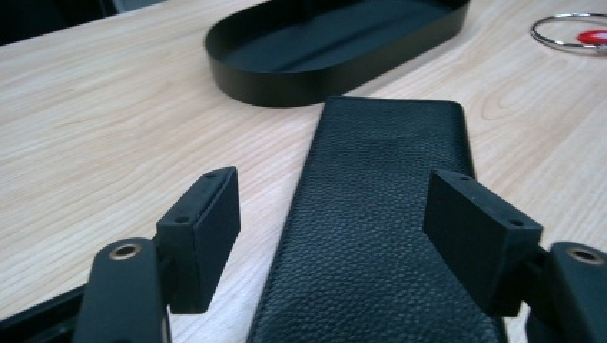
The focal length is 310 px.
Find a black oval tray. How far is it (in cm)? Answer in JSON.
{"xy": [295, 50], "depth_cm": 32.1}
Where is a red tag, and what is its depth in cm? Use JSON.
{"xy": [589, 36], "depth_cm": 29.0}
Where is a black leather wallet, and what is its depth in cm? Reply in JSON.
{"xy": [362, 286], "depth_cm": 13.1}
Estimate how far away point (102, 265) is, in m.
0.061
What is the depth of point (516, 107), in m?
0.235
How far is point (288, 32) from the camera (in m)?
0.347
